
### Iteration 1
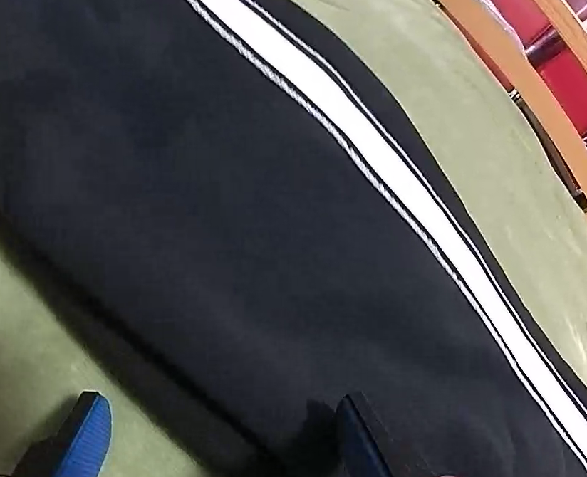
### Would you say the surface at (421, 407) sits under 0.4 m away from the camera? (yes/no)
yes

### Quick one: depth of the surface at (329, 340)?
approx. 0.152 m

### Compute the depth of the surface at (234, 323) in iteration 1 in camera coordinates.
approx. 0.133 m

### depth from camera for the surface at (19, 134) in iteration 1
approx. 0.116 m


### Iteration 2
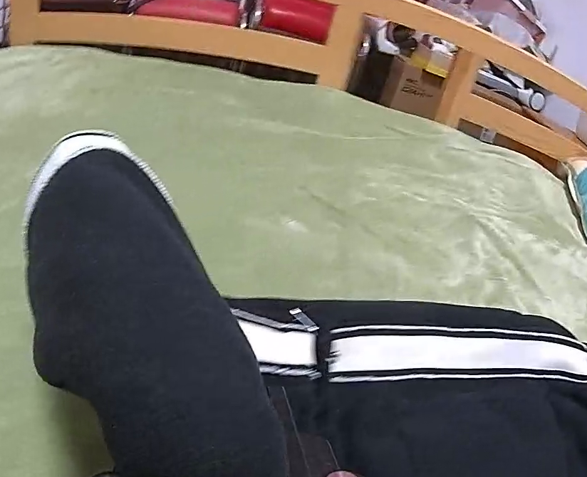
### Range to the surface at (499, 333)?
approx. 0.371 m

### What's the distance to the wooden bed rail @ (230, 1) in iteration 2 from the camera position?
approx. 1.500 m

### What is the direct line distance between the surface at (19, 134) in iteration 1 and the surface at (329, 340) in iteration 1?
approx. 0.126 m


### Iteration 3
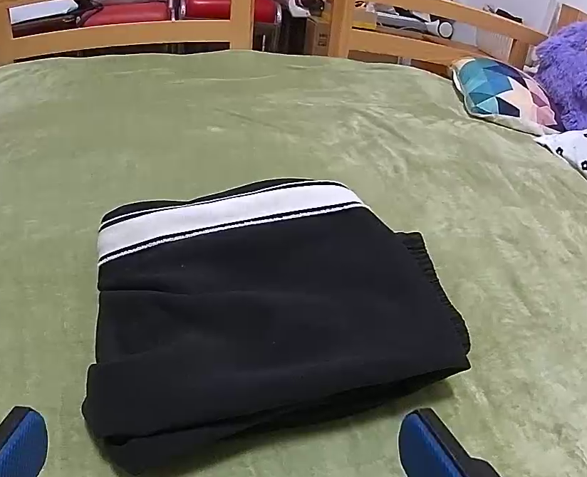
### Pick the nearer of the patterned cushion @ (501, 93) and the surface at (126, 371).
the surface at (126, 371)

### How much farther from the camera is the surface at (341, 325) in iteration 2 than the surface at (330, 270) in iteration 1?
0.182 m

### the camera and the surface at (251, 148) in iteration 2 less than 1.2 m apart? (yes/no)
yes

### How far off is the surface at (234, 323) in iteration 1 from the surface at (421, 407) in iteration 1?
approx. 0.087 m

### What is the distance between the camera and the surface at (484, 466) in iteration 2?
approx. 0.277 m

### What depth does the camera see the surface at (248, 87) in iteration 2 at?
approx. 0.769 m

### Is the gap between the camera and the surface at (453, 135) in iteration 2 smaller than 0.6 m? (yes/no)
no

